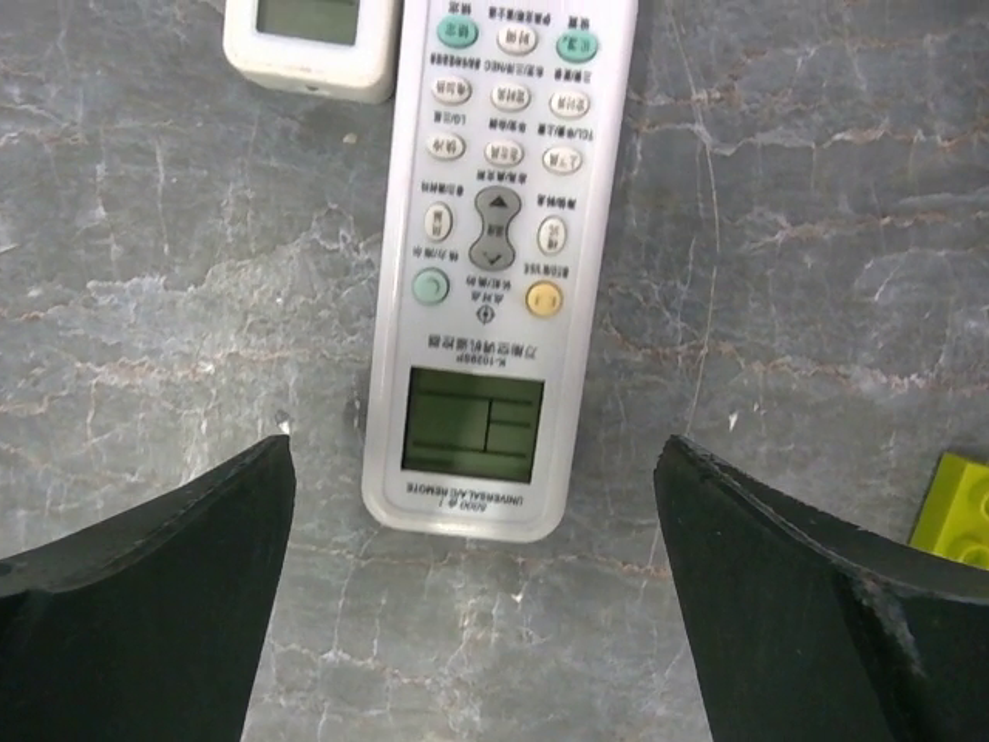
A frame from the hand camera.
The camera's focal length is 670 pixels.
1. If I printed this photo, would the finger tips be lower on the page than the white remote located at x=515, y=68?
yes
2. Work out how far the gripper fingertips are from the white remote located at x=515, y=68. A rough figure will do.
about 3 in
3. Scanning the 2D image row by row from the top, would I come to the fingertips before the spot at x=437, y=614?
yes
